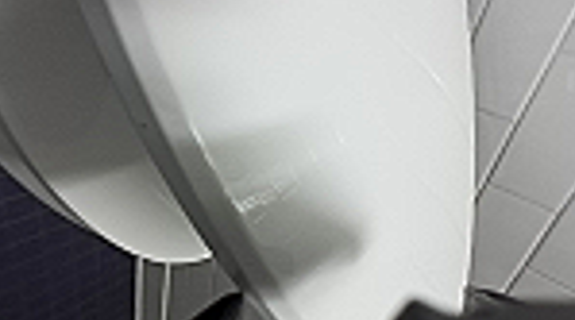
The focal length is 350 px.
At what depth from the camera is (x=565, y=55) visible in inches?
13.09

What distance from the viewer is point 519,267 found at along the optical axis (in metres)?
0.40

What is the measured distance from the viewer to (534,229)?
1.260ft

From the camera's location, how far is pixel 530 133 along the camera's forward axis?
0.36 m

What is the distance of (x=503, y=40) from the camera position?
0.36m

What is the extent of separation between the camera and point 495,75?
1.224 ft

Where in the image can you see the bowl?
(63, 152)

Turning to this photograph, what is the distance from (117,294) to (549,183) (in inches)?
39.80

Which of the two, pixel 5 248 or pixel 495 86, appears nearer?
pixel 495 86

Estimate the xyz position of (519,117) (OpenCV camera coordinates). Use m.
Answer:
(0.250, -0.046, 0.368)

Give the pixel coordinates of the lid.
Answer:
(345, 121)

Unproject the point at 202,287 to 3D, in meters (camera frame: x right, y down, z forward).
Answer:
(-0.212, 0.318, 0.863)

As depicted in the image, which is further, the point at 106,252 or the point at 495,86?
the point at 106,252

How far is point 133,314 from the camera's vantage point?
103.7cm

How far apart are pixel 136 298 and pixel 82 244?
31.5 centimetres

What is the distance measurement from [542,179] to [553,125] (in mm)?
59

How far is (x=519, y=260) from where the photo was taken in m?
0.40

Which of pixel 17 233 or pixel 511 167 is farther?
pixel 17 233

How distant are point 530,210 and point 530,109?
0.372 feet
